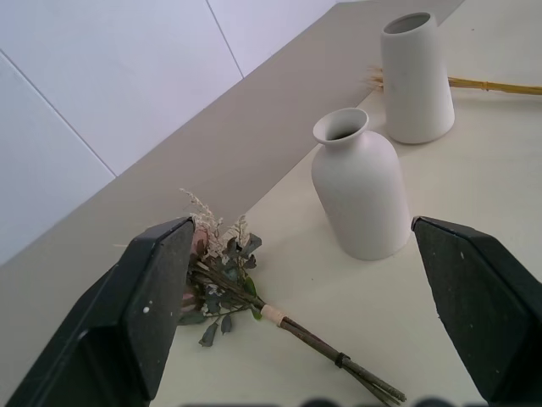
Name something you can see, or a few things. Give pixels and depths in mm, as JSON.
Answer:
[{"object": "bushy bouquet", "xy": [234, 285], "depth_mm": 347}]

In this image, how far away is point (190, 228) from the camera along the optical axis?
98mm

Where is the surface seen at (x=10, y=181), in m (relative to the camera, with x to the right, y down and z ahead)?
(-0.482, -0.045, 0.608)

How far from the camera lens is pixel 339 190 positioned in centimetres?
27.8

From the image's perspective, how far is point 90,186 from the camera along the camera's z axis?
2.298ft

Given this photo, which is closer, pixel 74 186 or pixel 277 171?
pixel 277 171

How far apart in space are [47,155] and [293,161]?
47.8 cm

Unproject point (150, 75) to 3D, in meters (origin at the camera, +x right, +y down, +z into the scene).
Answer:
(-0.257, -0.277, 0.703)

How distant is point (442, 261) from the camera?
0.087 meters

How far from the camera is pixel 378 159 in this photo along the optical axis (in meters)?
0.269

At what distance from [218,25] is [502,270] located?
836 millimetres

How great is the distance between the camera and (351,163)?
0.870 ft

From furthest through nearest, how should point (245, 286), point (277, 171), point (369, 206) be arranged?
point (277, 171) > point (245, 286) > point (369, 206)

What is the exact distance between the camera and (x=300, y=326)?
307mm

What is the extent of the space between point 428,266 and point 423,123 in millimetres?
349

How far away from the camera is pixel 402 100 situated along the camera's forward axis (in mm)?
387

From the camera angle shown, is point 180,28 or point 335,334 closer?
point 335,334

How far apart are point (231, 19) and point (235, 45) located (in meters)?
0.056
